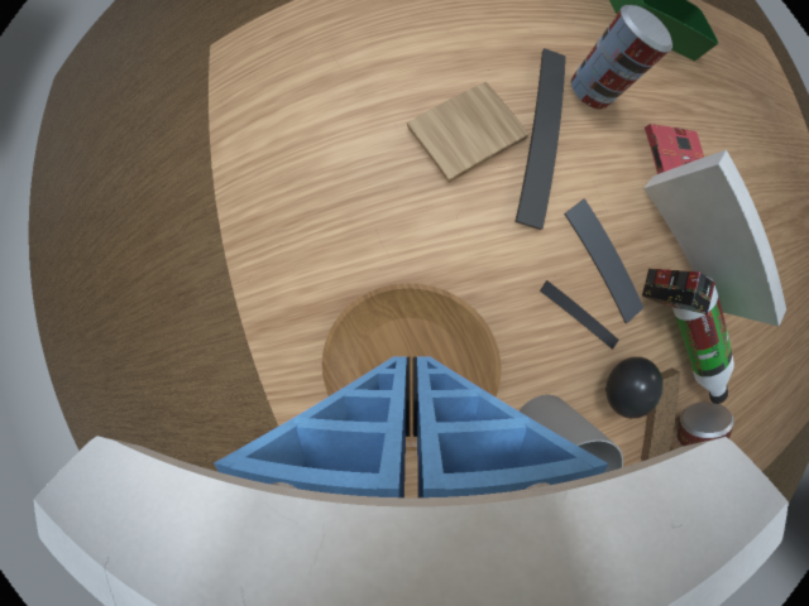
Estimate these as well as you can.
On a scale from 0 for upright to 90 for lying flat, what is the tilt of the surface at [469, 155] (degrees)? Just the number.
90

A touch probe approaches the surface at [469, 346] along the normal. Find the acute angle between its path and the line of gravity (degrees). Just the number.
23

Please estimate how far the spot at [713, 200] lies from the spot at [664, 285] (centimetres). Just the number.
10.3

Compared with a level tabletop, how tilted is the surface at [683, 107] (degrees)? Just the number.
0

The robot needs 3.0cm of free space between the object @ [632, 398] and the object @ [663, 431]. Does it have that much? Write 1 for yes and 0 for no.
0

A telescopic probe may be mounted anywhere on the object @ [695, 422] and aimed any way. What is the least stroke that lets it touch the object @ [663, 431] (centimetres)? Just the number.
0.9

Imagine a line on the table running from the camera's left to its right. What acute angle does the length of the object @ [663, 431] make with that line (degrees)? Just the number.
77

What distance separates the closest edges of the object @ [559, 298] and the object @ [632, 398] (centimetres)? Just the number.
1.6

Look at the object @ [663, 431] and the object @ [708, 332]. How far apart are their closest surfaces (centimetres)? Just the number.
2.0

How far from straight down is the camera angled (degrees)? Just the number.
10

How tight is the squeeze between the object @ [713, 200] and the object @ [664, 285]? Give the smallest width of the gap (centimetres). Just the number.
4.7

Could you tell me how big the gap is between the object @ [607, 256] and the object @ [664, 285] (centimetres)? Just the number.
0.6

